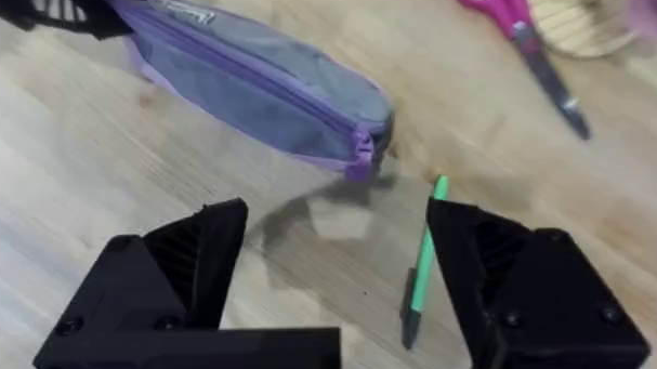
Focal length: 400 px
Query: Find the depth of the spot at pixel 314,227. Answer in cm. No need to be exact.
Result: Close to 33 cm.
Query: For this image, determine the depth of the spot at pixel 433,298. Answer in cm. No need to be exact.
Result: Close to 33 cm.
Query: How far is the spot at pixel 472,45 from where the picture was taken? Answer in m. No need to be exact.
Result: Its depth is about 0.34 m.
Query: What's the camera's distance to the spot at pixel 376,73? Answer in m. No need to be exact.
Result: Its depth is about 0.34 m.
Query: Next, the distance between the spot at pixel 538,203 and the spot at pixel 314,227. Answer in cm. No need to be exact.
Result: 19 cm or so.
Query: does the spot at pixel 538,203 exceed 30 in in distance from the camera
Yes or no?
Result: No
